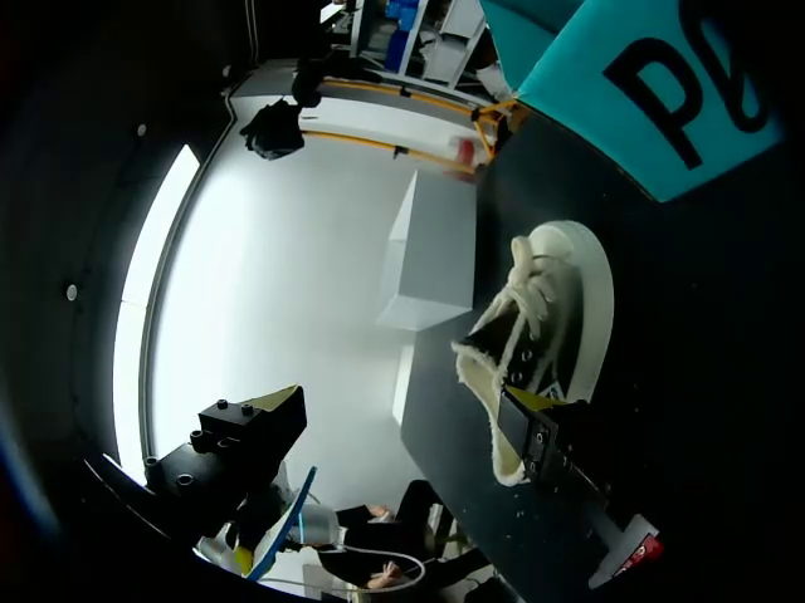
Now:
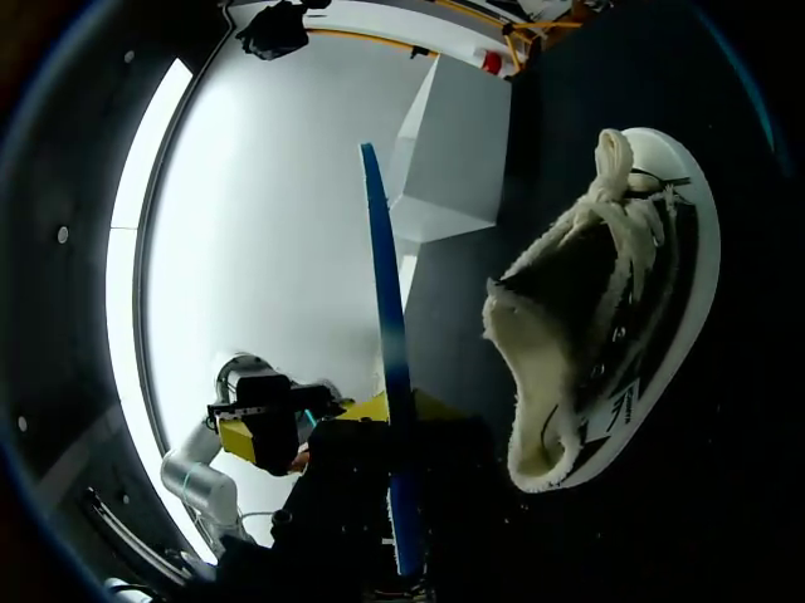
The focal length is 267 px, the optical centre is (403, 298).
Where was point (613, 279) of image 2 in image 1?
[514, 328]
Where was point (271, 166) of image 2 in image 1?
[273, 263]
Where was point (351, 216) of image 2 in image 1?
[350, 312]
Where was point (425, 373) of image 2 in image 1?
[429, 440]
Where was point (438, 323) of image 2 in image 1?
[436, 396]
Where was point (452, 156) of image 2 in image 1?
[433, 259]
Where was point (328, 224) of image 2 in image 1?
[329, 319]
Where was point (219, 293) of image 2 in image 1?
[226, 380]
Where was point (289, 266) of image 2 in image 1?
[294, 359]
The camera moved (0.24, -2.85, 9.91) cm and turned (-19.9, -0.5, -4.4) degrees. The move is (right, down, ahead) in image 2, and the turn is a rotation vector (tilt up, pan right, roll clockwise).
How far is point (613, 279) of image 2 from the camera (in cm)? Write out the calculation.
In image 1: (514, 328)
Lens distortion: too large to triangulate
Estimated depth ≈ 8.0 cm
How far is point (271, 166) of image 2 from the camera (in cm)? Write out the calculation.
In image 1: (273, 263)
Lens distortion: too large to triangulate
Estimated depth ≈ 136.2 cm
